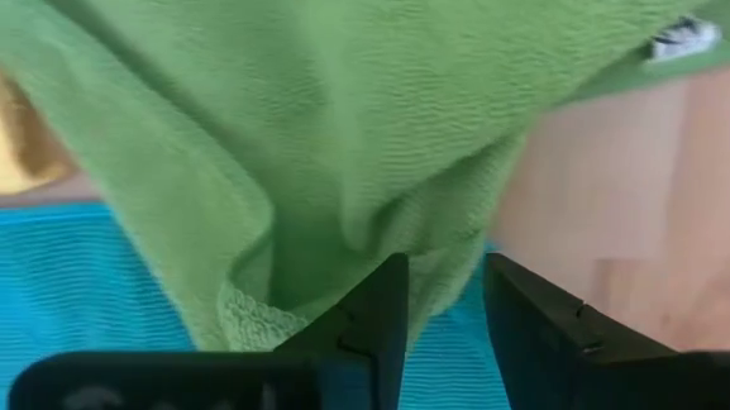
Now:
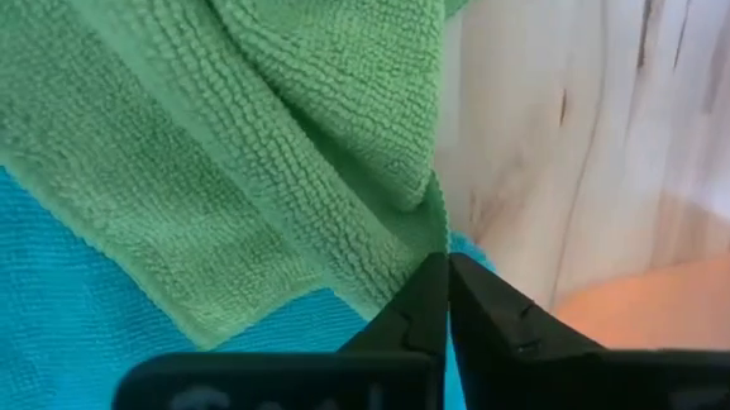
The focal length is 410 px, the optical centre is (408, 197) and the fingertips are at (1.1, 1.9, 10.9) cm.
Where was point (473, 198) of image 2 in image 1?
[667, 317]
